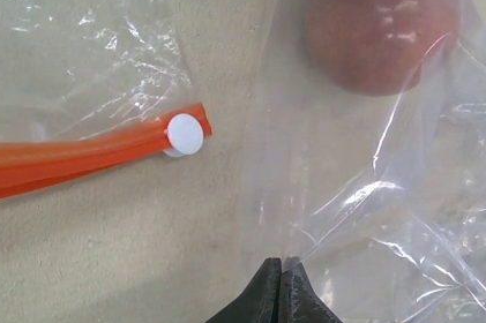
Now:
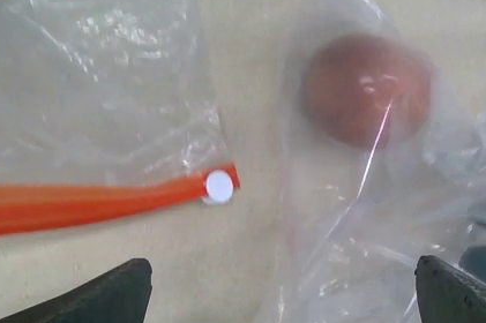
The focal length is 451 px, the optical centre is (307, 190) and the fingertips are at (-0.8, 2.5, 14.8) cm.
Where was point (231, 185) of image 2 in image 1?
[200, 131]
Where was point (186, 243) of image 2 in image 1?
[149, 208]
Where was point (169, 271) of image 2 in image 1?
[130, 243]
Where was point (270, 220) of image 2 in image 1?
[253, 172]
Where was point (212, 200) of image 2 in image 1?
[178, 152]
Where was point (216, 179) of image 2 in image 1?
[180, 125]
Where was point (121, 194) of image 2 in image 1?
[54, 152]
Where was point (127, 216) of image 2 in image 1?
[65, 181]
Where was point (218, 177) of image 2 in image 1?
[183, 121]
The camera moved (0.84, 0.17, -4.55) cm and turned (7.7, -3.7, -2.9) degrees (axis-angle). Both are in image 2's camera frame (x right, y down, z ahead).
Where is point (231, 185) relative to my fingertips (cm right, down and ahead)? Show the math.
Same point in image 1: (200, 131)
Lens distortion: small
Without the rotation = (200, 131) rotated by (-7.7, 3.7, 2.9) degrees = (233, 188)
Parallax in y = 188 − 185 = 3 px, too small to triangulate
Depth ≈ 22.5 cm
Right of the camera = (x − centre x) × depth / focal length = (231 − 307) × 22.5 / 451 = -3.8 cm
Down from the camera = (y − centre y) × depth / focal length = (185 − 190) × 22.5 / 451 = -0.2 cm
Offset = (right, down, depth) − fingertips = (-3.8, -0.2, 22.5) − (-0.8, 2.5, 14.8) = (-3.0, -2.7, 7.7) cm
Between the fingers? no
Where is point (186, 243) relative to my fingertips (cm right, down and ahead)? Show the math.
Same point in image 1: (149, 208)
Lens distortion: small
Without the rotation = (149, 208) rotated by (-7.7, 3.7, 2.9) degrees = (177, 261)
Parallax in y = 261 − 243 = 18 px
Pixels from centre = 261 − 190 = 71 px
Depth = (focal length × move down − pixels from centre × move ahead) / parallax = (451 × 0.17 − 71 × (-4.55)) / 18 = (76.67 − (-323.05)) / 18 = 399.72 / 18 = 22.2 cm
Right of the camera = (x − centre x) × depth / focal length = (186 − 307) × 22.2 / 451 = -6.0 cm
Down from the camera = (y − centre y) × depth / focal length = (243 − 190) × 22.2 / 451 = 2.6 cm
Offset = (right, down, depth) − fingertips = (-6.0, 2.6, 22.2) − (-0.8, 2.5, 14.8) = (-5.2, 0.1, 7.4) cm
Between the fingers? no
